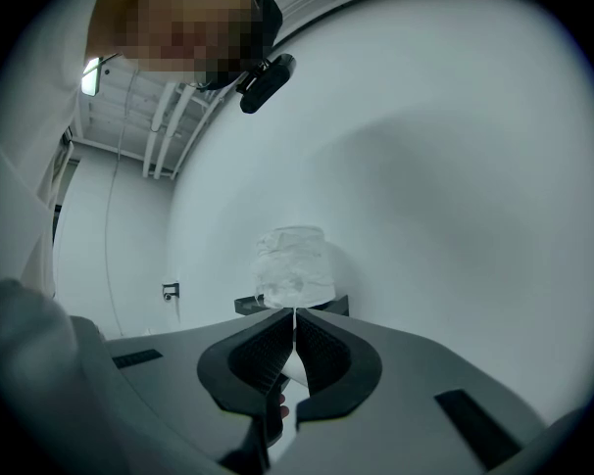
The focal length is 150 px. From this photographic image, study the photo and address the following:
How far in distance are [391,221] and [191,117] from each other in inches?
79.85

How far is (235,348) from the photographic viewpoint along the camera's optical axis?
0.058 meters

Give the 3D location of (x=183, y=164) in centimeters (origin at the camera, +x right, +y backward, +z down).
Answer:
(-143.7, -149.8, -92.0)

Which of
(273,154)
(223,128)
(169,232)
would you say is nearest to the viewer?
(273,154)

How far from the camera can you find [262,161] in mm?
395

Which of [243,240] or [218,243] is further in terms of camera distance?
[218,243]

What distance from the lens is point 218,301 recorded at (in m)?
0.453

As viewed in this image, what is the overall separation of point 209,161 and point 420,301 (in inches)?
41.60

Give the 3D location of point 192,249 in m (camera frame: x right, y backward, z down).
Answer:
(-0.543, -0.683, 0.063)

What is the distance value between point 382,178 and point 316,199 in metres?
0.120

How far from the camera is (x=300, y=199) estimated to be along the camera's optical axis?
0.952ft

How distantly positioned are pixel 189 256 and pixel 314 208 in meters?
0.776

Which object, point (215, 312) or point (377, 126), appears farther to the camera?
point (215, 312)

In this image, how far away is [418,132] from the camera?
0.529ft

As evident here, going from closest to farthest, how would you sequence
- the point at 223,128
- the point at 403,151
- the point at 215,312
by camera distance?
the point at 403,151 < the point at 215,312 < the point at 223,128

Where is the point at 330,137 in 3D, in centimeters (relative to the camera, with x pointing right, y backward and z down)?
(6.8, -26.2, -20.3)

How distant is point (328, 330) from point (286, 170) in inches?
12.92

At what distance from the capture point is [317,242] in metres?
0.192

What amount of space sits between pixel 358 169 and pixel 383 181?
0.048 meters

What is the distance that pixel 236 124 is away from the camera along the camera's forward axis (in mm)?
604

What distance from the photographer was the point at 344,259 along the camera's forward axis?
8.80 inches

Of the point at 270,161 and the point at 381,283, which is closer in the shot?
the point at 381,283

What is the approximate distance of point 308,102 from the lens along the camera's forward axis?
1.041 ft
